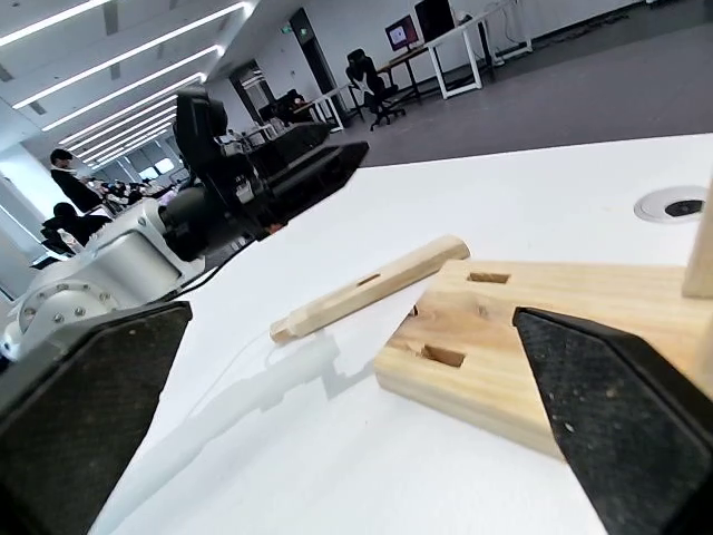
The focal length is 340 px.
the spot at (98, 417) camera depth: 6 cm.
camera range gap the spot at (359, 379) over the spot at (519, 456): 10 cm.
farthest of the spot at (98, 371) and the spot at (548, 464): The spot at (548, 464).
distance from the spot at (359, 379) to the spot at (98, 371): 24 cm.
